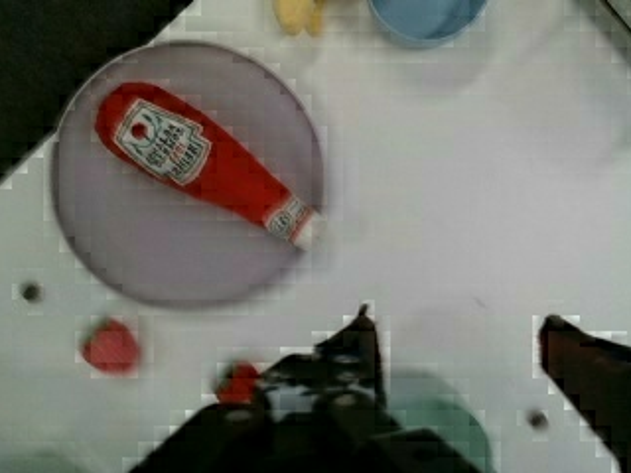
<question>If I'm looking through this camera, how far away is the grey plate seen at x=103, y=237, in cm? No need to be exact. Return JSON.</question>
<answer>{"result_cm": 60}</answer>
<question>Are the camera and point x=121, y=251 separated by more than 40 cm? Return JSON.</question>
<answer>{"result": true}</answer>
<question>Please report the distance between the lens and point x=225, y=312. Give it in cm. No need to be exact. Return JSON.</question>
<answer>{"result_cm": 61}</answer>
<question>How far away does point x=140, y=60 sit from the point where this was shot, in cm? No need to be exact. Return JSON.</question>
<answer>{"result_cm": 59}</answer>
